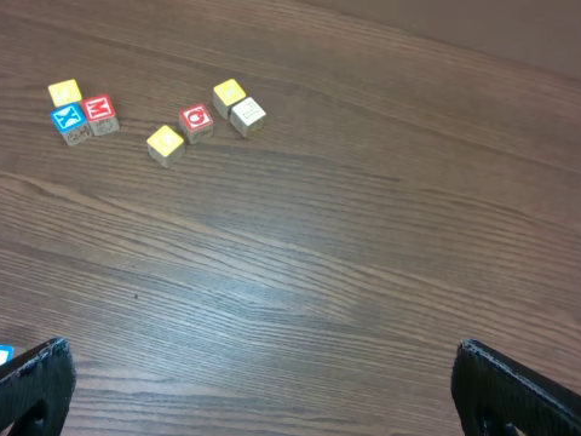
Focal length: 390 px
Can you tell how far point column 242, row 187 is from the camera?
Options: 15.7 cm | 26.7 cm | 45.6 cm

45.6 cm

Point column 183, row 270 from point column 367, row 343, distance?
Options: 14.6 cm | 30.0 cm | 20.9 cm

20.9 cm

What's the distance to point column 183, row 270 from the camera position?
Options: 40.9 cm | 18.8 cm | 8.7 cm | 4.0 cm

40.9 cm

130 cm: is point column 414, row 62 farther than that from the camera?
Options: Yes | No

No

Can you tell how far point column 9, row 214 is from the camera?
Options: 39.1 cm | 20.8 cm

39.1 cm

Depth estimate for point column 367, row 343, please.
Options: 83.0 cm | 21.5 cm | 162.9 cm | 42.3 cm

42.3 cm

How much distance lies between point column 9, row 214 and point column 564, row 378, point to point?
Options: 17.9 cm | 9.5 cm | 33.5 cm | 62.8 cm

62.8 cm

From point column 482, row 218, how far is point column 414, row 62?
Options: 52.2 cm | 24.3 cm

24.3 cm

